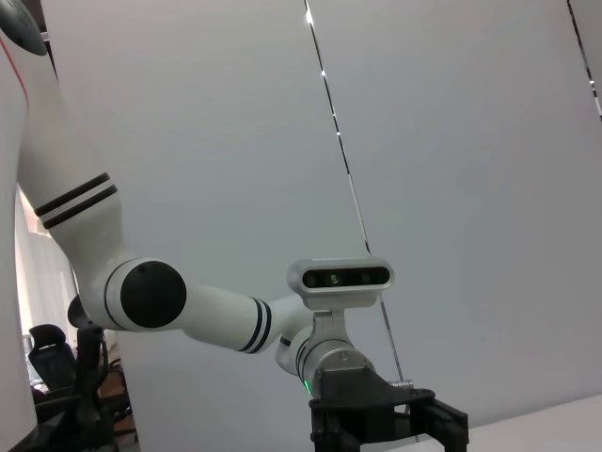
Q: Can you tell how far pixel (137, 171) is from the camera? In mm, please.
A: That's 905 mm.
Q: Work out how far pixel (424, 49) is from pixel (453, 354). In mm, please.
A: approx 486 mm
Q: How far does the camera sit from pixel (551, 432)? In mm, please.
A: 789 mm.
